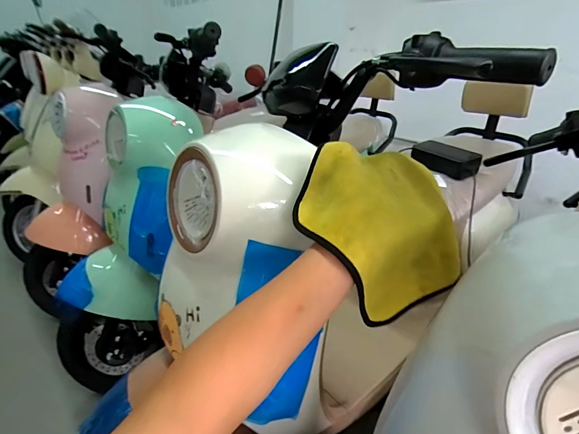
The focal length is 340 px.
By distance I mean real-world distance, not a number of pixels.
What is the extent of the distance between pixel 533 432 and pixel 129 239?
0.92 m

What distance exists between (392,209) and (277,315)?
0.601 ft

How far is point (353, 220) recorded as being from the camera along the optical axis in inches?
14.65

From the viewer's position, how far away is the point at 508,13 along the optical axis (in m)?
1.66

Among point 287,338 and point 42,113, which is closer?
point 287,338

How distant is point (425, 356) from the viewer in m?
0.40

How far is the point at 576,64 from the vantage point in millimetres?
1606

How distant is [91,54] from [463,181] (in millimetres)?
1509

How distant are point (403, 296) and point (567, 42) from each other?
6.265ft

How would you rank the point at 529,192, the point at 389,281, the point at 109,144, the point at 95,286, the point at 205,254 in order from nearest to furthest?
1. the point at 389,281
2. the point at 205,254
3. the point at 109,144
4. the point at 95,286
5. the point at 529,192

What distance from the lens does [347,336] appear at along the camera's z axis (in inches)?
35.20

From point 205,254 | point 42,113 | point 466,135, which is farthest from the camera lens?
point 42,113

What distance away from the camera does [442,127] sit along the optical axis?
208.1 centimetres

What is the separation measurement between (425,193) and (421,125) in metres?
1.85

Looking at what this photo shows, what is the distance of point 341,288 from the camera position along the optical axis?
37.0cm

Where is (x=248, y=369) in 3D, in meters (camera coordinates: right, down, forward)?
(-0.039, 0.145, 0.324)

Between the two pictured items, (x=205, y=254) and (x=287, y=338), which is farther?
(x=205, y=254)

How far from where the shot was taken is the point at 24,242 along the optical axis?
180.1cm

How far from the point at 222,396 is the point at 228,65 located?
2647 mm

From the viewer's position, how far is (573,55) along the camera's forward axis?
159.4 cm

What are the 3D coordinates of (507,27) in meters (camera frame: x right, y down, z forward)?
(1.087, -0.945, 1.690)

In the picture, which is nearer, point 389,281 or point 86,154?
point 389,281

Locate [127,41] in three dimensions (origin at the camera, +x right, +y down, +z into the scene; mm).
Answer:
(-980, -1060, 2050)
